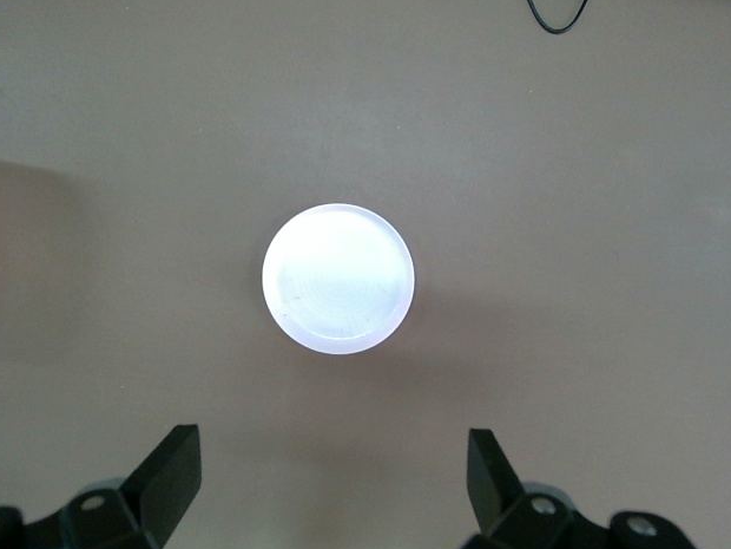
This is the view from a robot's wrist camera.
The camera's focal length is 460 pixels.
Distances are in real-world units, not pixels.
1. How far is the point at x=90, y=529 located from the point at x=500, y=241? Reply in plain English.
A string stretched from the point at x=90, y=529 to the point at x=500, y=241 would measure 52.3 cm.
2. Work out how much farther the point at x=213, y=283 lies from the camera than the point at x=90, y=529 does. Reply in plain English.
The point at x=213, y=283 sits deeper in the scene than the point at x=90, y=529, by 48.2 cm.
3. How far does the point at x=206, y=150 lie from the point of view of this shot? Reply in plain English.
The camera's distance to the point at x=206, y=150 comes out to 55.9 cm.
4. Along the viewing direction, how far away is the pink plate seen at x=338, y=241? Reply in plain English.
Along the camera's viewing axis, the pink plate seen at x=338, y=241 is 56.3 cm out.
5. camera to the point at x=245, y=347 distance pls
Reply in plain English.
The distance between the lens and the point at x=245, y=347 is 59.0 cm.
